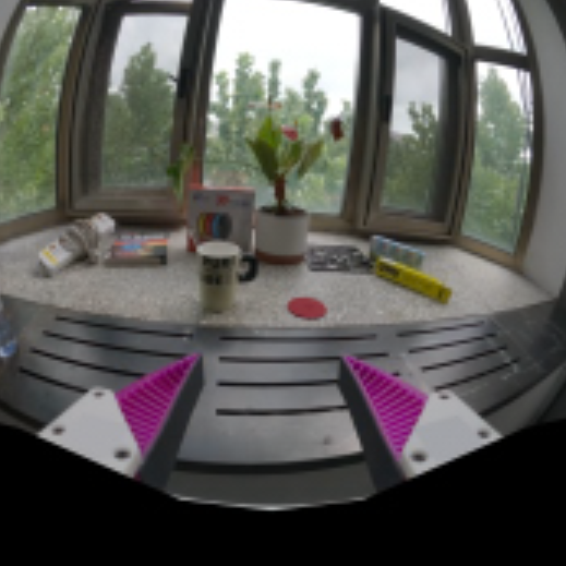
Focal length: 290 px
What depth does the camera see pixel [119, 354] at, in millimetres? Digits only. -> 431
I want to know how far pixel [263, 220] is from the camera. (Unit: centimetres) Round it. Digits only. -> 83
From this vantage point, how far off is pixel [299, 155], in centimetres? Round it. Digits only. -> 85
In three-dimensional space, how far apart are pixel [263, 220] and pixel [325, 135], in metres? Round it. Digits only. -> 0.57
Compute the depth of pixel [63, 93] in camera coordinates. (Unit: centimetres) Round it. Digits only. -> 73
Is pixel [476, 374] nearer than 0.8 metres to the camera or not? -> Yes.
